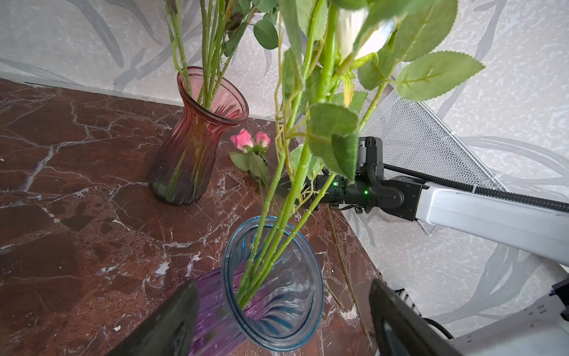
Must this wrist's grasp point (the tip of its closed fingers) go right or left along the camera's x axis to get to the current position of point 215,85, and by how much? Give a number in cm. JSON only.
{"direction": "left", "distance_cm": 9.6}

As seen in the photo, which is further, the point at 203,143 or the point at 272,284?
the point at 203,143

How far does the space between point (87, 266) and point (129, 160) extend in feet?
0.594

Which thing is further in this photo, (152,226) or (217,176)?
(217,176)

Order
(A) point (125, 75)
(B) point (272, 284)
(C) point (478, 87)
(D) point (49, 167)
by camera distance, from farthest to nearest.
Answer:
(C) point (478, 87)
(A) point (125, 75)
(D) point (49, 167)
(B) point (272, 284)

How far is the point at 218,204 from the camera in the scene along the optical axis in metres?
0.434

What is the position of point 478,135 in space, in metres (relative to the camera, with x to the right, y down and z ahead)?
(0.512, -0.103, 0.521)

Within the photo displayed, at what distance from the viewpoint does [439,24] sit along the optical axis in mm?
157

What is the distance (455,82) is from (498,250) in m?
0.600

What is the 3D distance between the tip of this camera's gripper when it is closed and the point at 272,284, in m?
0.133

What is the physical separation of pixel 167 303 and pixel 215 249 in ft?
1.054

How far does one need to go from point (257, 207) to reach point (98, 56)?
1.441ft

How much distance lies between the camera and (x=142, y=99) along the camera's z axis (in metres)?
0.485

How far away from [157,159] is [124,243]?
133 millimetres

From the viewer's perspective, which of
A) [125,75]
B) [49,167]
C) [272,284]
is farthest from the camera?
[125,75]

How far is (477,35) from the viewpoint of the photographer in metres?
0.506

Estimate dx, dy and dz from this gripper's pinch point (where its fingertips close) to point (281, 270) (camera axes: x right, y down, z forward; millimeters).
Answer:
(-2, 42, 116)

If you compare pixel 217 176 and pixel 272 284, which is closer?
pixel 272 284

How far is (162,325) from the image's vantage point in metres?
0.068

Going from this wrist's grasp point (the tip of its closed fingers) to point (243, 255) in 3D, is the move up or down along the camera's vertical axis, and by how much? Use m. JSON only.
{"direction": "down", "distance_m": 0.019}

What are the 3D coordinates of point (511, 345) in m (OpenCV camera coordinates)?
(0.312, 0.216, 0.272)

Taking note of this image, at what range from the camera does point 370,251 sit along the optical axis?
73.0 centimetres

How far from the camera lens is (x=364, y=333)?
0.467 m

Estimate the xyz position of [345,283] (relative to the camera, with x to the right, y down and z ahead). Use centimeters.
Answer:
(16.4, 26.2, 52.5)

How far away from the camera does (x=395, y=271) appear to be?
2.223ft

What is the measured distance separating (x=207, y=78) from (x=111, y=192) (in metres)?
0.243

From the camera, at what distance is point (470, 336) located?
0.318 m
